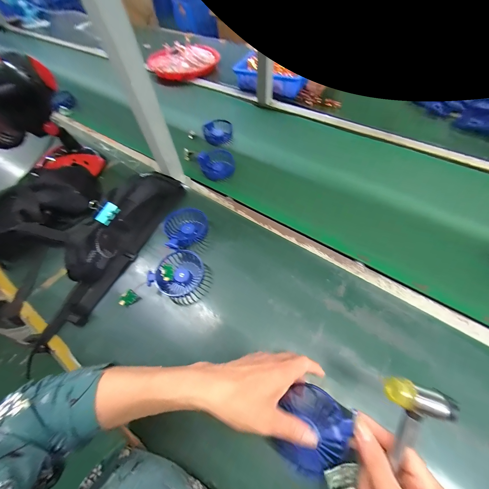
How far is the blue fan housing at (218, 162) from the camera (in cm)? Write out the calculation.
Edges: (197, 162), (235, 162)
True size ≈ 10.0 cm
Size in pixels = 235 − 197 = 38 px
Focal length ≈ 220 px
Distance from the camera = focal length × true size ÷ size in pixels = 220 × 10.0 ÷ 38 = 57.9 cm
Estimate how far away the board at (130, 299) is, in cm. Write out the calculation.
Edges: (119, 304), (135, 292)
True size ≈ 3.8 cm
Size in pixels = √((135 − 119)² + (304 − 292)²) = 20 px
Distance from the camera = focal length × true size ÷ size in pixels = 220 × 3.8 ÷ 20 = 41.8 cm
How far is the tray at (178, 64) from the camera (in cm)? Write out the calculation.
Edges: (146, 60), (217, 64)
True size ≈ 28.5 cm
Size in pixels = √((217 − 146)² + (64 − 60)²) = 71 px
Distance from the camera = focal length × true size ÷ size in pixels = 220 × 28.5 ÷ 71 = 88.3 cm
